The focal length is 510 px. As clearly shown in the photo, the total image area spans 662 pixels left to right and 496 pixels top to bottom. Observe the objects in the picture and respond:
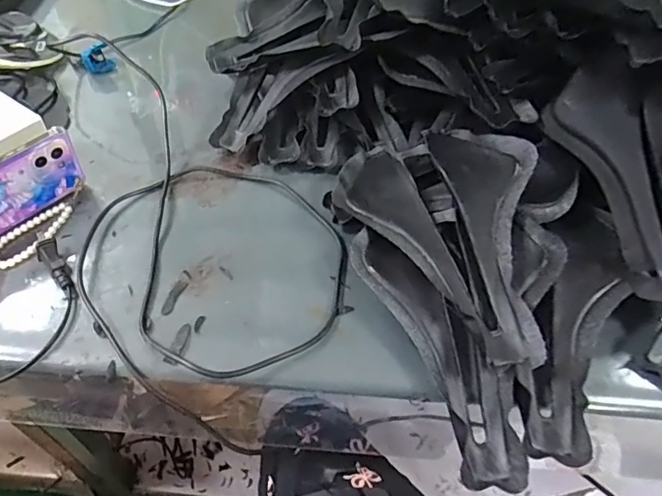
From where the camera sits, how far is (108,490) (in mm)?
953

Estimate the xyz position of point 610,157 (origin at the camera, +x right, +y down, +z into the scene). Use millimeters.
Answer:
(228, -77, 484)

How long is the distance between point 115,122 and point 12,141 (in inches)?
9.26

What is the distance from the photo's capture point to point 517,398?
0.41 meters

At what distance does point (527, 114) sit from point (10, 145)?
0.48 meters

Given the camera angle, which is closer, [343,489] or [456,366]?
[456,366]

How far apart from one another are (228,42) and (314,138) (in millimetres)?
146

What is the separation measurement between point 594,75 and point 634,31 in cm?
6.4

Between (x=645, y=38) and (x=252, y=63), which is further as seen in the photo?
(x=252, y=63)

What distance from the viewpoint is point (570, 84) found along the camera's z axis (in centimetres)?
50.5

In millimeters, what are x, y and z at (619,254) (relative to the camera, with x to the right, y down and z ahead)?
(221, 4, 459)

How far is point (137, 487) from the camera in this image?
962 millimetres

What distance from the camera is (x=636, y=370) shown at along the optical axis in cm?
44.8

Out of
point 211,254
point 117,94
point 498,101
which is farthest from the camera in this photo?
point 117,94

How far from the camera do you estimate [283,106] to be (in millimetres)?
585

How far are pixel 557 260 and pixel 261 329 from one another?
0.787 feet

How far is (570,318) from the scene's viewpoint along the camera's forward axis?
443 millimetres

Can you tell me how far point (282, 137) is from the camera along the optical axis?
574 mm

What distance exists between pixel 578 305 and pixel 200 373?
0.30 meters

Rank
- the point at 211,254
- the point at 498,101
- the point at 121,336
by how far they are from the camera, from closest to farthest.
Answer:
the point at 121,336, the point at 211,254, the point at 498,101

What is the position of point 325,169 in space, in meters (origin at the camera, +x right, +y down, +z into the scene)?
(-0.010, -0.085, 0.554)

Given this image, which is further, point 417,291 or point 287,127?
point 287,127

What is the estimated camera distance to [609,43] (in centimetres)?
47.6
